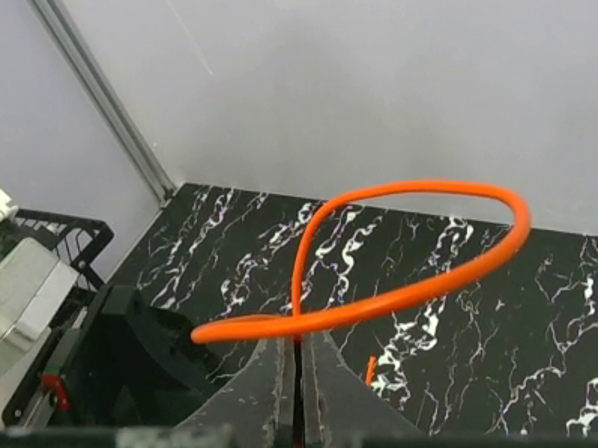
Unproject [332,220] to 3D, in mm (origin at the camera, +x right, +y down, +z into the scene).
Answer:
(51, -5, 893)

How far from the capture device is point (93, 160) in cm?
97.3

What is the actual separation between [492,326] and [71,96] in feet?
2.30

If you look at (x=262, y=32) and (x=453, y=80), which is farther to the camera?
(x=262, y=32)

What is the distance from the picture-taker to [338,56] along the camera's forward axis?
0.71 meters

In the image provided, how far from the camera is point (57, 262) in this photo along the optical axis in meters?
0.22

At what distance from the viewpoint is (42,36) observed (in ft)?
2.85

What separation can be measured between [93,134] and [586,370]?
79.0 cm

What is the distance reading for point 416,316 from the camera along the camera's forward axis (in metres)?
0.73

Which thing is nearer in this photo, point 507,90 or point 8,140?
point 507,90

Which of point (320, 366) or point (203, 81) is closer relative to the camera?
point (320, 366)

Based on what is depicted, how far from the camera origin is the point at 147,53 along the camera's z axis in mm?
856

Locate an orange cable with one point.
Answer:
(419,236)

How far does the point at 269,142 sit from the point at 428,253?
28.7 cm

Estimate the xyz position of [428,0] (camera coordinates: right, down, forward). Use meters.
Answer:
(0.132, -0.225, 0.604)

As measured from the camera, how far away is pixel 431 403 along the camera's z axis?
640 mm

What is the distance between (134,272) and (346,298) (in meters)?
0.37

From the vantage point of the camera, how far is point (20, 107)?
85.2 cm
